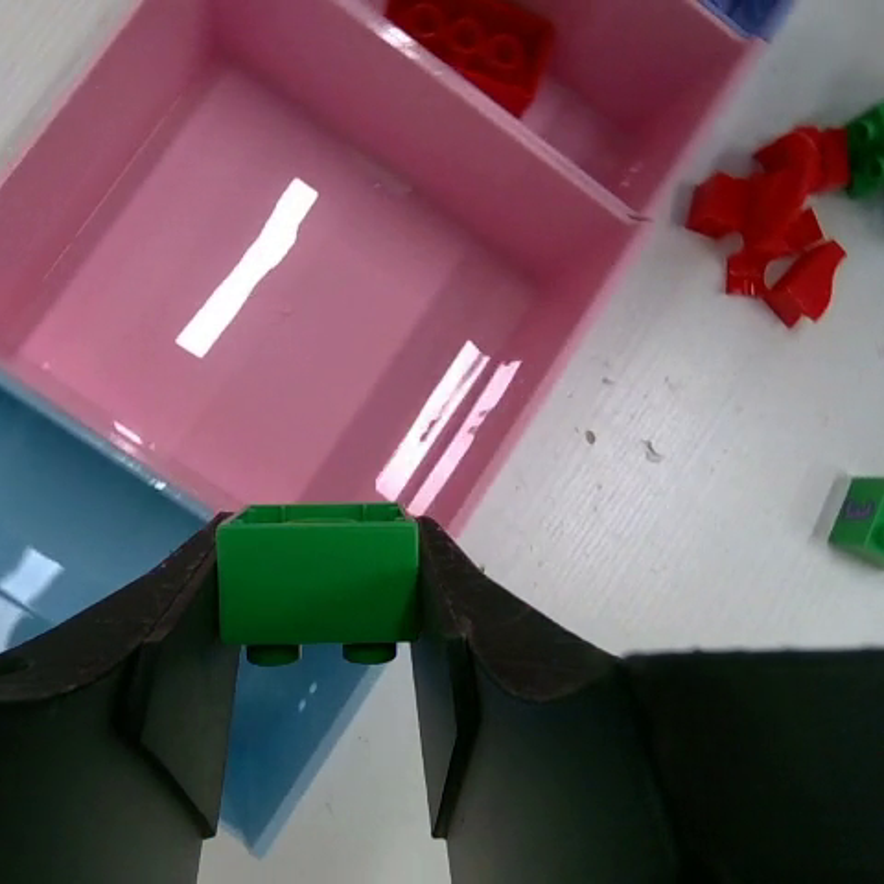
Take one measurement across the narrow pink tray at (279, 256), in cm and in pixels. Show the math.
True size ~ 16.4 cm
Edge pixels: (115, 41), (578, 335)
Size in pixels = sqrt((578 - 115)**2 + (335 - 41)**2) = 548 px
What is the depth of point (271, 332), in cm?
27.7
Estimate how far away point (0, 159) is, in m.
0.269
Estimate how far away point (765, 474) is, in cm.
30.8
